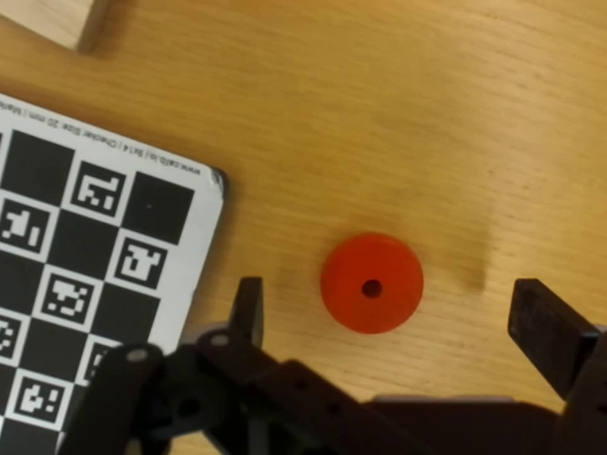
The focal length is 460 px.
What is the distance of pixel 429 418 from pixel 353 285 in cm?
7.3

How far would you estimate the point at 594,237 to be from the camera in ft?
0.555

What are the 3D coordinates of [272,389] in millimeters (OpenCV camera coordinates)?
(-6, 31, 90)

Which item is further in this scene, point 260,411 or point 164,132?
point 164,132

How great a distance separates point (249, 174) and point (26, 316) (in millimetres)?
94

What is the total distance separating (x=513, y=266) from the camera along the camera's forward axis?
171 millimetres

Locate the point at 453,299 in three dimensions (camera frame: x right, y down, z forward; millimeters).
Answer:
(56, 27, 174)

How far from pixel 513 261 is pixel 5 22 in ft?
0.616

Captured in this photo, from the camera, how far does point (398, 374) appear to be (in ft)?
0.597

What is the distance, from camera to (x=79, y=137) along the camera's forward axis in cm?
15.0

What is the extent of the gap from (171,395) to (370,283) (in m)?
0.081

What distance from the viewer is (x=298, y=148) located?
0.516ft

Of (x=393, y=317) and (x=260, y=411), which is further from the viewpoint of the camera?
(x=393, y=317)

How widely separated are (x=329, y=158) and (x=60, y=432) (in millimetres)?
142

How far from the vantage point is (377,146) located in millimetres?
158

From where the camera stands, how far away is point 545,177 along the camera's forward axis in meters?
0.163

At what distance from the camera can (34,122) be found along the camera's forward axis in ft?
0.486

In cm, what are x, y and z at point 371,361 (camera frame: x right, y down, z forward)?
(2.6, 5.2, 18.0)

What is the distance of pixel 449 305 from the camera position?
0.573ft

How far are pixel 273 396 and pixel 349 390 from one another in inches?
4.09
